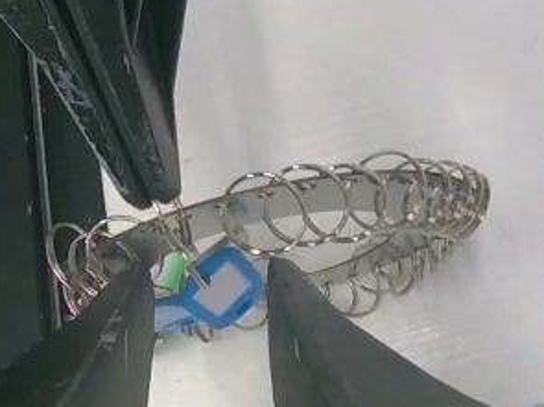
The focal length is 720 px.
- Is it the spot at 23,256 or the spot at 159,8 that's closer to the camera?
- the spot at 159,8
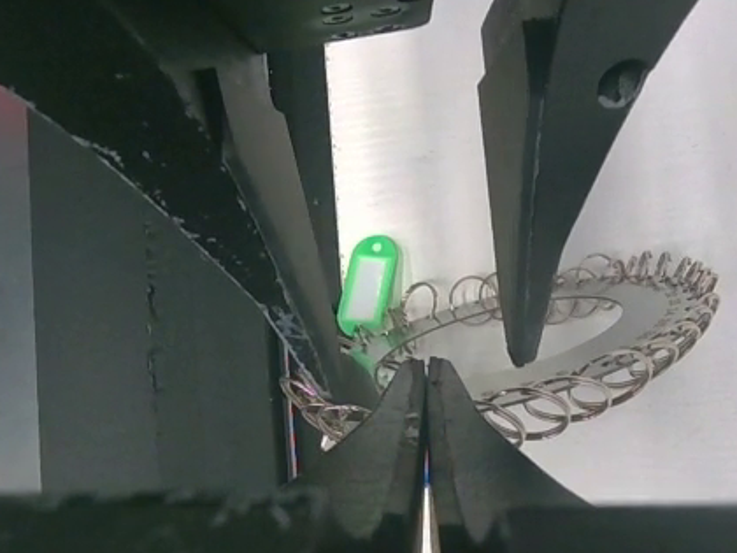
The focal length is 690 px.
- Is it the spot at 358,109 or the spot at 525,127 that's closer to the camera?
- the spot at 525,127
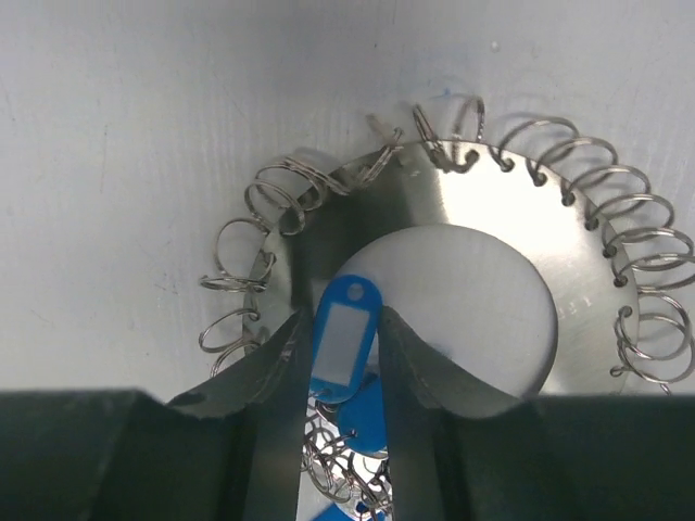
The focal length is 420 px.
- Is it the spot at 237,224 or the spot at 96,418 that's closer to the camera?
- the spot at 96,418
